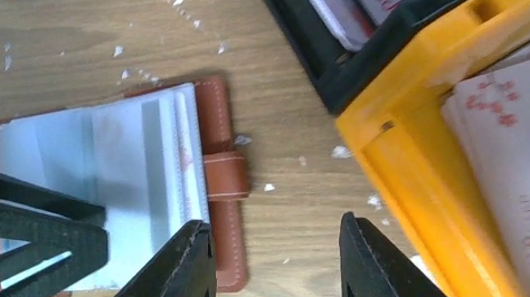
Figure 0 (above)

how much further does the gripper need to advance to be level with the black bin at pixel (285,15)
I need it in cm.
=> 10.5 cm
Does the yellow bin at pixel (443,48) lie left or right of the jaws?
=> right
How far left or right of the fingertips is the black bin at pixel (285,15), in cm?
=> right by 0.4 cm
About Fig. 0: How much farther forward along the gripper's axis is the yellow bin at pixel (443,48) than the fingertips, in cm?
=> 4.2 cm
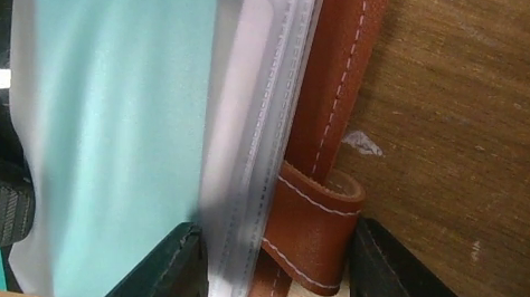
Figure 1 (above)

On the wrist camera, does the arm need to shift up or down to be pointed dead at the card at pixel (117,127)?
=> up
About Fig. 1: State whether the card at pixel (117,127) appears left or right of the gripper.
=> left
